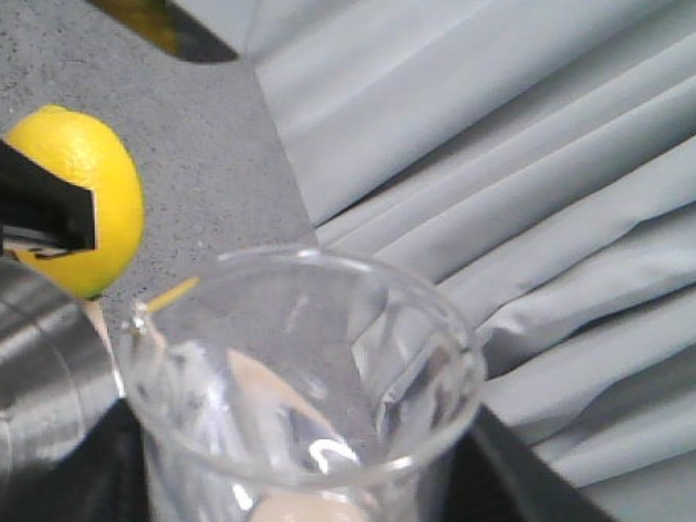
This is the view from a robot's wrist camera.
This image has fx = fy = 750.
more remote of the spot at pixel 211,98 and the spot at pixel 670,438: The spot at pixel 211,98.
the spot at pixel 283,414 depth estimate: 5 inches.
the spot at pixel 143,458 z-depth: 4 inches.
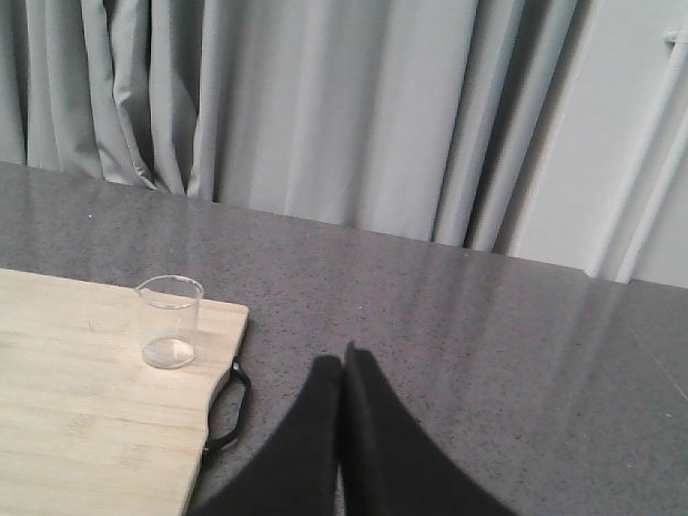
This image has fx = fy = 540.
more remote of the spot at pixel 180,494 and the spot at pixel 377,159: The spot at pixel 377,159.
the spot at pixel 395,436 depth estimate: 3 inches.
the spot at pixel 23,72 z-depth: 31 inches.
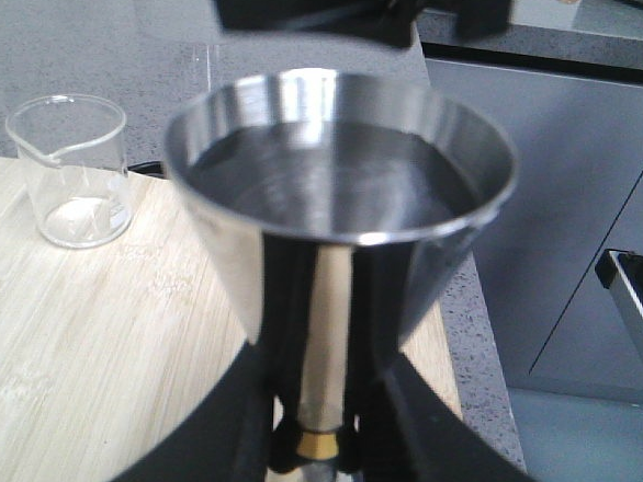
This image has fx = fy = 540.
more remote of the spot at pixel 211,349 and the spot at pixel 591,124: The spot at pixel 591,124.
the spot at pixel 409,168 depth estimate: 4 inches.
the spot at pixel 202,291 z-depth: 10 inches.
